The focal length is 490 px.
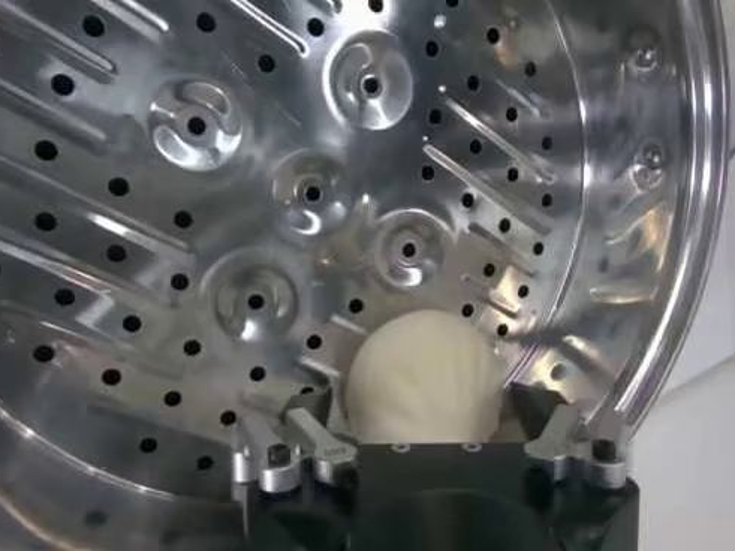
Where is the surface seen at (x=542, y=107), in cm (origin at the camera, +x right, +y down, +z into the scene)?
(8.6, -8.2, 23.7)

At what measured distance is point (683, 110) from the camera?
187mm

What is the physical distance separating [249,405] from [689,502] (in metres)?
0.396

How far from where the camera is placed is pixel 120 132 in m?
0.187

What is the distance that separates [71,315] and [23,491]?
66 millimetres

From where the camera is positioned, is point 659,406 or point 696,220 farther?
point 659,406

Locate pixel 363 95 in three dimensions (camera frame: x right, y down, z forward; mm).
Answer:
(-2, -77, 211)

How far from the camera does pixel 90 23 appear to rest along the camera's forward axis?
0.582ft

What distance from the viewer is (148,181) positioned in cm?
19.3

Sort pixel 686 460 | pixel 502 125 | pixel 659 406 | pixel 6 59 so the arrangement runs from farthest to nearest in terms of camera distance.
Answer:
pixel 659 406
pixel 686 460
pixel 502 125
pixel 6 59

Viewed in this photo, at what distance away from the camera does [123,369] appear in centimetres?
20.5

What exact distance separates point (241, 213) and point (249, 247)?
1.4 cm

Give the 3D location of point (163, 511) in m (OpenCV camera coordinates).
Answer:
(-0.086, 0.099, 0.211)

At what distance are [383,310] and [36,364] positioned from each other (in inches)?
5.49

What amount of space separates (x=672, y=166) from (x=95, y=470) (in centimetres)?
26.9

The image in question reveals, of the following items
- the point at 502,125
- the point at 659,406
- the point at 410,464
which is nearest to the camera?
the point at 410,464

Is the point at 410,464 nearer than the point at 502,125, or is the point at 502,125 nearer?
the point at 410,464

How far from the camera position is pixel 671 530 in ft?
1.252

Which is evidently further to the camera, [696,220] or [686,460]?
[686,460]

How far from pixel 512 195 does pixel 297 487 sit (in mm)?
167

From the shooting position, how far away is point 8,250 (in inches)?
7.25

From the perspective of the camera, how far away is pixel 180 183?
0.645 feet

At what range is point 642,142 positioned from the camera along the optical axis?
0.212 metres
